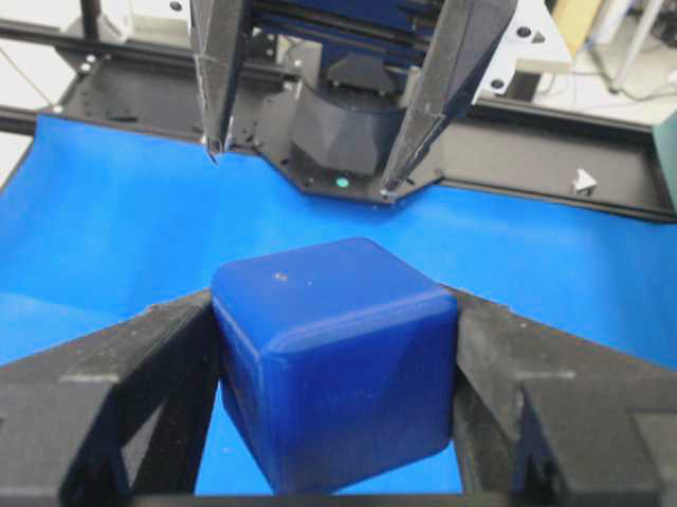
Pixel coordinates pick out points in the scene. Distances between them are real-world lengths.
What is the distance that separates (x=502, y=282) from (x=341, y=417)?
53.2 centimetres

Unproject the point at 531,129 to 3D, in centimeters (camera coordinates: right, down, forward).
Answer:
(23.0, -15.6, 80.4)

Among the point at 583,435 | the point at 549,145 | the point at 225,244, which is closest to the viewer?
the point at 583,435

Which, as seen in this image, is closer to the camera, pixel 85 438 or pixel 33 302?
pixel 85 438

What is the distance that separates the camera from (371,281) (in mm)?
130

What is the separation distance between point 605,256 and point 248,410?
615 millimetres

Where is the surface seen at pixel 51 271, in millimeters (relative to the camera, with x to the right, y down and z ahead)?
(-235, 8, 571)

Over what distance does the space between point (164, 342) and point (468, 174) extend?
25.56 inches

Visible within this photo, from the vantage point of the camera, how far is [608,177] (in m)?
0.764

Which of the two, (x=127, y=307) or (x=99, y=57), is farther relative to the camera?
(x=99, y=57)

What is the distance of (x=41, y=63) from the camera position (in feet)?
2.635

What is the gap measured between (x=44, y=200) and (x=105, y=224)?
63 mm

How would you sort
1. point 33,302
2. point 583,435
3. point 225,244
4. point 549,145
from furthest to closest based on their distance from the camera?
point 549,145 > point 225,244 > point 33,302 > point 583,435

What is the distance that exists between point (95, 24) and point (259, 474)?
57.6 centimetres

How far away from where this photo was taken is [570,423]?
82 mm

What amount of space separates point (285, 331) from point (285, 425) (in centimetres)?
1.6

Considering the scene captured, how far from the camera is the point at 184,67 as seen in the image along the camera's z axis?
807 millimetres

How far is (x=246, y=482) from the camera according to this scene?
0.475 meters

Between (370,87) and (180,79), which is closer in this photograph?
(370,87)

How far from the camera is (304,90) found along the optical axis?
664 mm

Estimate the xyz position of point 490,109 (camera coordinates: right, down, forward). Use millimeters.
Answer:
(182, -179, 804)

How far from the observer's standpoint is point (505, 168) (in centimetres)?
74.6

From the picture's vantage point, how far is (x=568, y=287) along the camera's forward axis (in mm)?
638
